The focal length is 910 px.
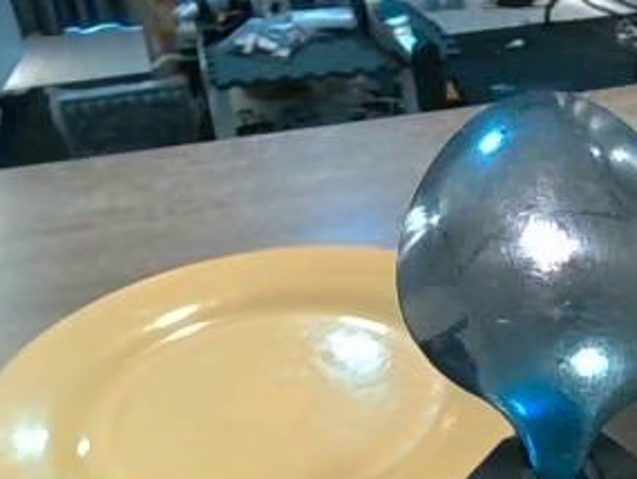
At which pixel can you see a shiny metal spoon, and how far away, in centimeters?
[553,280], 11.6 centimeters

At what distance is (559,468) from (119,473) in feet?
0.761

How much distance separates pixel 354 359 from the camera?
35.5cm

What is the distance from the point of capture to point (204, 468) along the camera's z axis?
0.998 feet

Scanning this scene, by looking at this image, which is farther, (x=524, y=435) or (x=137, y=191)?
(x=137, y=191)

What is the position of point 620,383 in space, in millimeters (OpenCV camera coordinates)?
(38, 18, 108)

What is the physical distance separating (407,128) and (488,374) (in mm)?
559

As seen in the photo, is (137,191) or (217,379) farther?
(137,191)

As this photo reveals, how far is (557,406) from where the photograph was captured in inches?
4.23

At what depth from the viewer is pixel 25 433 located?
0.331 metres

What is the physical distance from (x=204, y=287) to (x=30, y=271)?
12.9 centimetres

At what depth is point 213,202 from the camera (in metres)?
0.566

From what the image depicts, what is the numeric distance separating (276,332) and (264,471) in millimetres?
94

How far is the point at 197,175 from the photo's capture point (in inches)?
24.33

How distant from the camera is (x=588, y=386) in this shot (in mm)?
108

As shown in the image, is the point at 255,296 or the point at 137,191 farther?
the point at 137,191

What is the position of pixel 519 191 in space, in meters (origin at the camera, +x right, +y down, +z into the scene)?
(0.029, -0.007, 0.128)

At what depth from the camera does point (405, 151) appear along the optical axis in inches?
24.24
